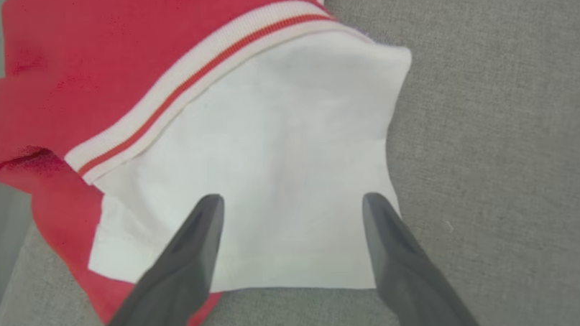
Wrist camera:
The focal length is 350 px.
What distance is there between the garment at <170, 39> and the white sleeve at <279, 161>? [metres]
0.069
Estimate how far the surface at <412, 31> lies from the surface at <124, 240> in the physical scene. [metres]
0.177
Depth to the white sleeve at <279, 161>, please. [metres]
0.156
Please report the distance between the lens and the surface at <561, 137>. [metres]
0.162
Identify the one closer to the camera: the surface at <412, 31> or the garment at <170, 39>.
garment at <170, 39>
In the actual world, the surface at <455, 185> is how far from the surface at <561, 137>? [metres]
0.057
